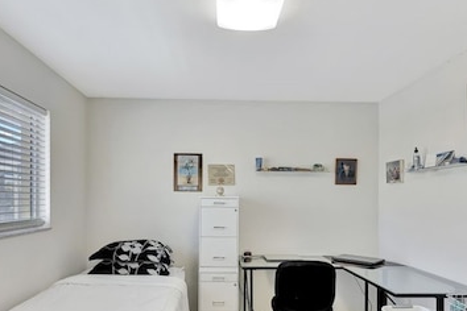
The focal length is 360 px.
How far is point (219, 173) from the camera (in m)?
3.967
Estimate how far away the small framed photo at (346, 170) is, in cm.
403.9
